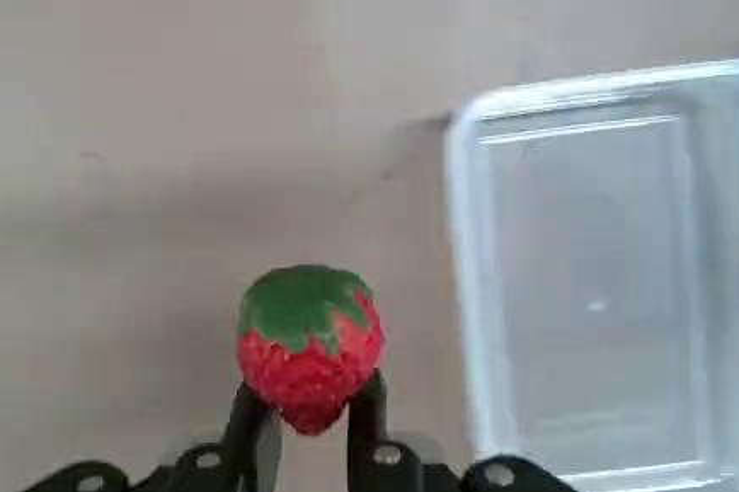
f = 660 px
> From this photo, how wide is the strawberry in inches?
roughly 1.3 inches
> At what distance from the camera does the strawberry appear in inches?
roughly 5.2 inches
